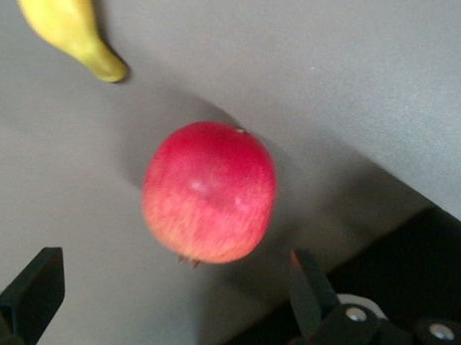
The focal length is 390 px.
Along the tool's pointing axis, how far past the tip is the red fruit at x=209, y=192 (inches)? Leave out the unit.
1.0
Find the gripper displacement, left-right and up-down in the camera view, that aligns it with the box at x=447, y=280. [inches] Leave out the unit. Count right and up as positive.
+5.4, -0.9
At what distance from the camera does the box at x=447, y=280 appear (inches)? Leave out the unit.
7.8
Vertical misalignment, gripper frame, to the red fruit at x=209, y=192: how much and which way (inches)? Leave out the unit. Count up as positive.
+1.1
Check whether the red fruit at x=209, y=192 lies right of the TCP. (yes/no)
Yes.
